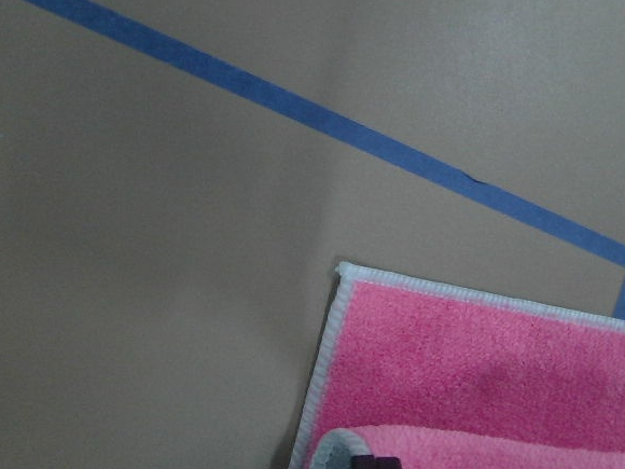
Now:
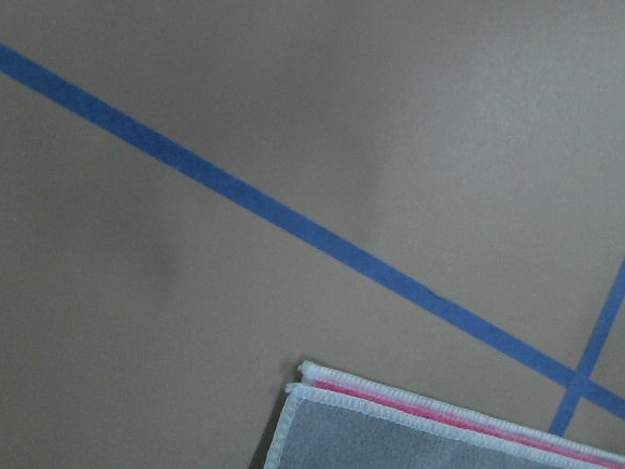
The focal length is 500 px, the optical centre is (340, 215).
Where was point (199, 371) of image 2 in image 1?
[230, 282]
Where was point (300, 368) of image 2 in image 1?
[337, 269]
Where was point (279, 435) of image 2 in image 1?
[324, 342]
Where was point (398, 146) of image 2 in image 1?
[414, 18]
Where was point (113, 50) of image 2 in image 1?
out of view
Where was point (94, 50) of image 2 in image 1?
out of view
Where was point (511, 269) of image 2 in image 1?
[553, 144]
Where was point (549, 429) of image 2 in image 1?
[611, 314]
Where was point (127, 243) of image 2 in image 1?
[134, 151]
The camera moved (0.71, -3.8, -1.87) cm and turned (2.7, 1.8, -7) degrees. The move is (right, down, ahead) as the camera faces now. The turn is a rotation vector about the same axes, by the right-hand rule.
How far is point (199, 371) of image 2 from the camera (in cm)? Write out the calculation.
Same point in image 1: (230, 282)
Lens distortion: small
Corrected for the turn = (230, 282) rotated by (-2.7, -1.8, 7) degrees = (204, 292)
Parallax in y = 292 − 371 = -79 px
Pixels from centre = 292 − 215 = 77 px
Depth = (focal length × move down − pixels from centre × move ahead) / parallax = (500 × (-3.8) − 77 × (-1.87)) / (-79) = (-1900 − (-143.99)) / (-79) = -1756.01 / (-79) = 22.2 cm
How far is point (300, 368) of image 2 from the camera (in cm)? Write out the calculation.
Same point in image 1: (337, 269)
Lens distortion: small
Corrected for the turn = (337, 269) rotated by (-2.7, -1.8, 7) degrees = (313, 291)
Parallax in y = 291 − 368 = -77 px
Pixels from centre = 291 − 215 = 76 px
Depth = (focal length × move down − pixels from centre × move ahead) / parallax = (500 × (-3.8) − 76 × (-1.87)) / (-77) = (-1900 − (-142.12)) / (-77) = -1757.88 / (-77) = 22.8 cm
